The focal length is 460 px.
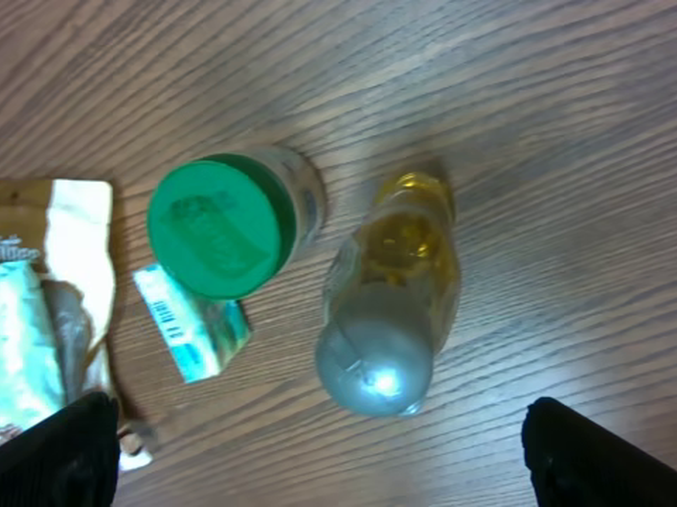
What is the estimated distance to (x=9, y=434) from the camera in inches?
14.24

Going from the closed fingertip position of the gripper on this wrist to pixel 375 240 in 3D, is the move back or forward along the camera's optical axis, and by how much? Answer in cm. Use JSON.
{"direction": "forward", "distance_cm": 5.7}

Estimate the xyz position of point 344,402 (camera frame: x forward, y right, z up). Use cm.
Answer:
(12.1, 0.2, -3.9)

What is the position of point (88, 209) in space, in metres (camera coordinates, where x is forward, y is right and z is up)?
(0.294, -0.163, 0.029)

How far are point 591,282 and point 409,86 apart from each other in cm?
15.0

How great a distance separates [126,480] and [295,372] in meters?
0.203

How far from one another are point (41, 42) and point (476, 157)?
278mm

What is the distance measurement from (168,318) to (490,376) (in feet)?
0.654

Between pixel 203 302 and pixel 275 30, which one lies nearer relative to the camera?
pixel 275 30

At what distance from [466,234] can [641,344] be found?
119 mm

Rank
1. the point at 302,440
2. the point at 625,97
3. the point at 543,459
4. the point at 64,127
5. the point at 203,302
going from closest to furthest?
the point at 543,459, the point at 625,97, the point at 203,302, the point at 64,127, the point at 302,440

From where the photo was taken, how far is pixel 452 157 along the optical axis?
0.254 meters

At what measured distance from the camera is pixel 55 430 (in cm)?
7.5

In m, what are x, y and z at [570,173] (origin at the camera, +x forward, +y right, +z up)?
(0.244, 0.124, 0.043)

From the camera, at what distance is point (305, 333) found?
0.307m

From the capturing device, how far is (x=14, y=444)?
2.74 inches

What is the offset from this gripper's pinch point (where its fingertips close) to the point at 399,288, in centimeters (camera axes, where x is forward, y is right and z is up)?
(3.3, 1.8, 2.5)

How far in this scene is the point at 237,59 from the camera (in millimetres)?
263

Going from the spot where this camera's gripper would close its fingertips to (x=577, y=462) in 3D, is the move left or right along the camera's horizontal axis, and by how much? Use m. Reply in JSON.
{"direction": "right", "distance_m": 0.041}

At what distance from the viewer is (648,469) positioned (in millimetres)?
65

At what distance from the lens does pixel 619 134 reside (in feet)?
0.765

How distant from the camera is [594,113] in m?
0.233

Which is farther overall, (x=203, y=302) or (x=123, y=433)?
(x=123, y=433)

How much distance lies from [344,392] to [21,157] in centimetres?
31.3

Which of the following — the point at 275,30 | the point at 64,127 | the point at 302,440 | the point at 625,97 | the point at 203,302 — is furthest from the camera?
the point at 302,440

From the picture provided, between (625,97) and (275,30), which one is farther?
(275,30)

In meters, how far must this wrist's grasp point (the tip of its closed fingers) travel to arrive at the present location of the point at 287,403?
0.247
